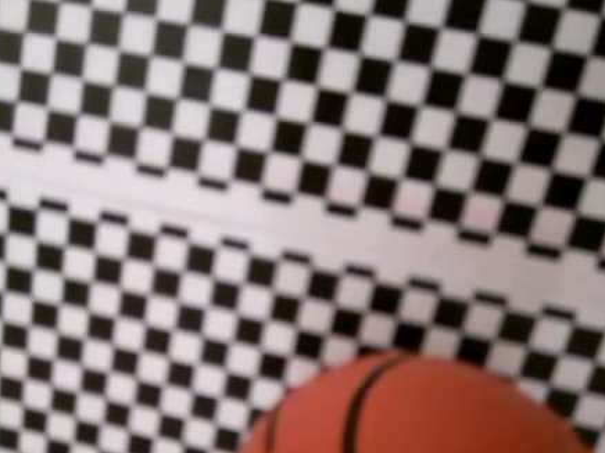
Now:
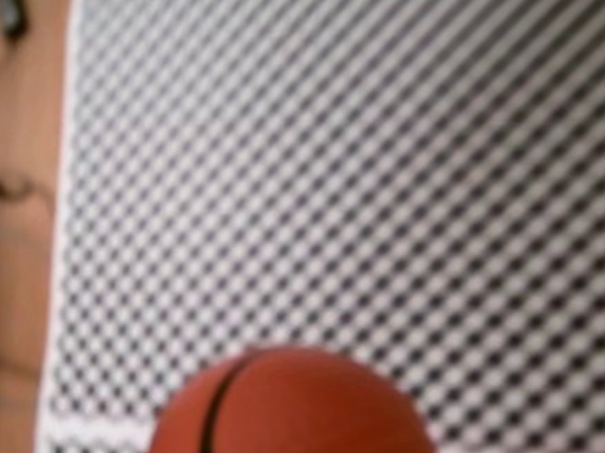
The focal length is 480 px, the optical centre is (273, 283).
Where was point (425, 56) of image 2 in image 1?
out of view
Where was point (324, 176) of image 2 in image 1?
out of view
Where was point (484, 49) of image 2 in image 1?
out of view
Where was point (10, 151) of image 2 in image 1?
out of view
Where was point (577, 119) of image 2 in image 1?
out of view
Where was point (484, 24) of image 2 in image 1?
out of view
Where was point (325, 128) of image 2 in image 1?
out of view
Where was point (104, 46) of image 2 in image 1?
out of view
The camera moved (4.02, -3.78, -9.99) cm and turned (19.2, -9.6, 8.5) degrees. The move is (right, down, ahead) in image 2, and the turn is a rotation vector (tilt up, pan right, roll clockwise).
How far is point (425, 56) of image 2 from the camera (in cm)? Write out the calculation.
Match in image 1: out of view, so can't triangulate
Depth ≈ 18.5 cm
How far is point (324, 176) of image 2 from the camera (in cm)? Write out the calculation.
Match in image 1: out of view, so can't triangulate
Depth ≈ 19.4 cm
